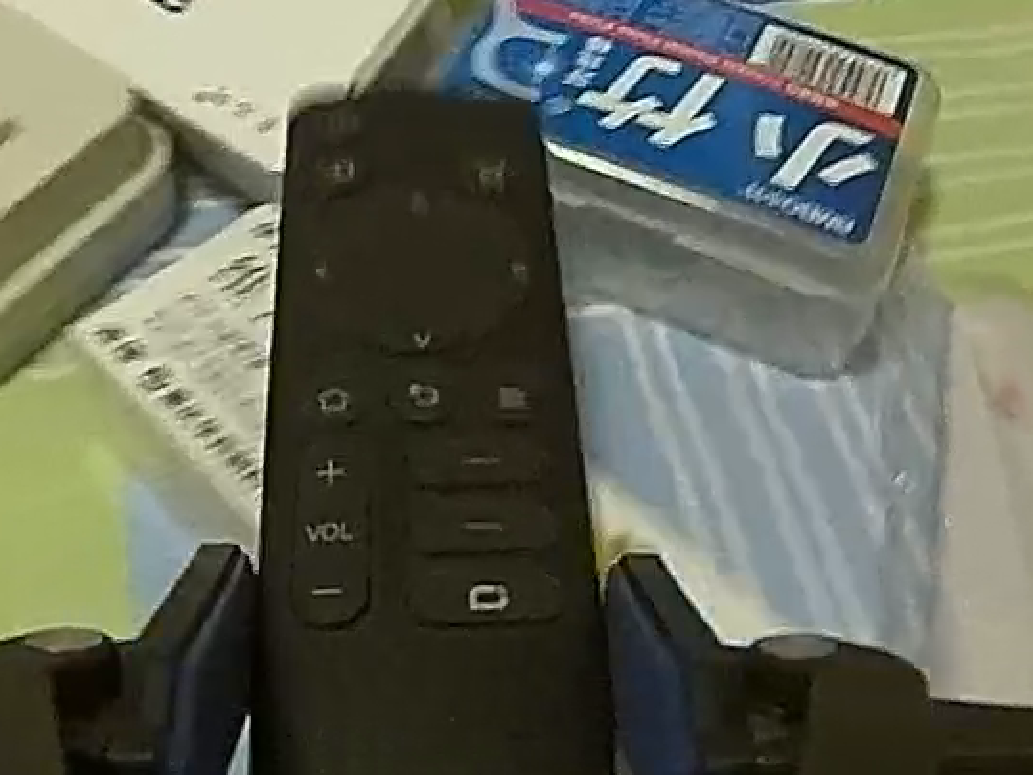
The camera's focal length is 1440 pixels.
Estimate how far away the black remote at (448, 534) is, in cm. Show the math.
Physical span: about 3.7 cm
Opposite edges: (261, 534), (593, 534)
Span in the image = 593 - 261 = 332 px
Distance = focal length * physical span / span in the image = 1440 * 3.7 / 332 = 16.0 cm
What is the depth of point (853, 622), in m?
0.20
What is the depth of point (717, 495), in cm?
21.9
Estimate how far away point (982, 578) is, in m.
0.20
